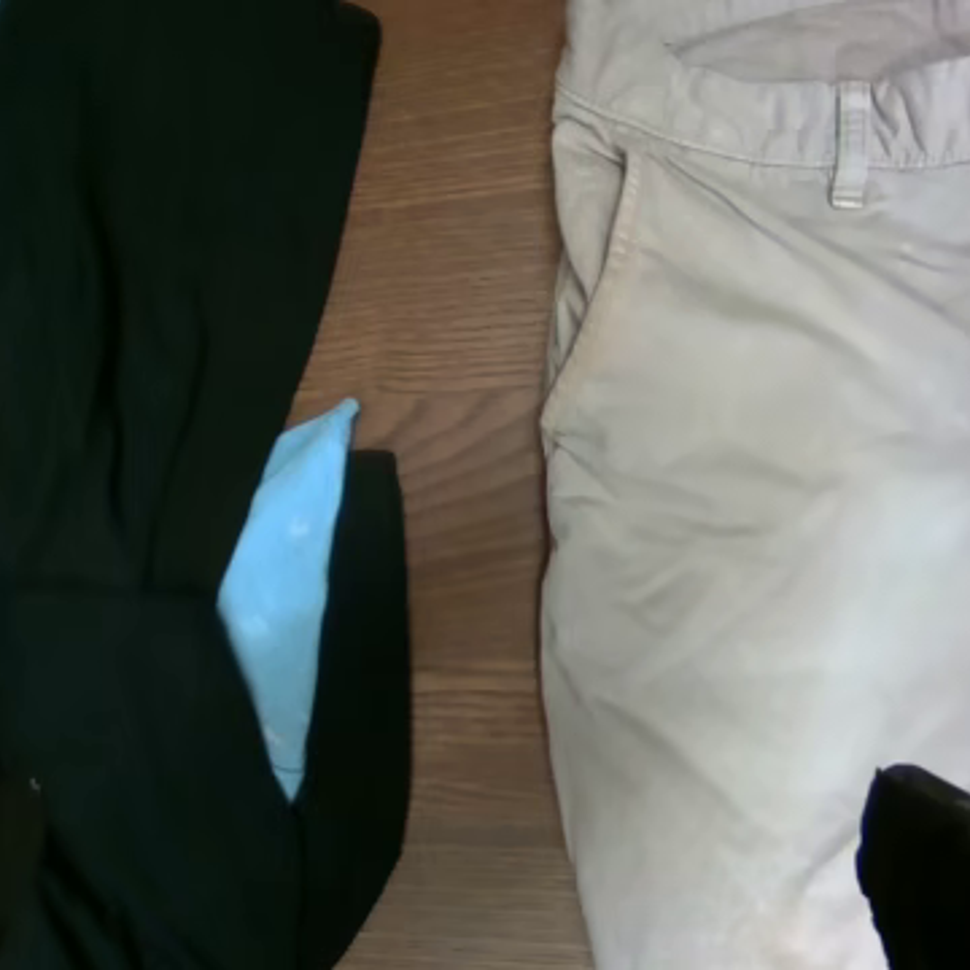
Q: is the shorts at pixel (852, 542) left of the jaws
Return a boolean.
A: false
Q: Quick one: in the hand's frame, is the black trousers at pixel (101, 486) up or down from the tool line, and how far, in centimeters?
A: Shift 10.0 cm down.
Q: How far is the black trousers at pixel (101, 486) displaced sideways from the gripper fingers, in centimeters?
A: From here, 15.7 cm to the left.
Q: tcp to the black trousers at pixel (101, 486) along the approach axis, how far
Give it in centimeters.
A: Close to 28.2 cm.
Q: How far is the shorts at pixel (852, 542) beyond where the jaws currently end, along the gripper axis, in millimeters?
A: It's 248 mm.
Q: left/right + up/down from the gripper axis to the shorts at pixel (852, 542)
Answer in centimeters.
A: The gripper should go 16.9 cm to the right and 11.0 cm down.
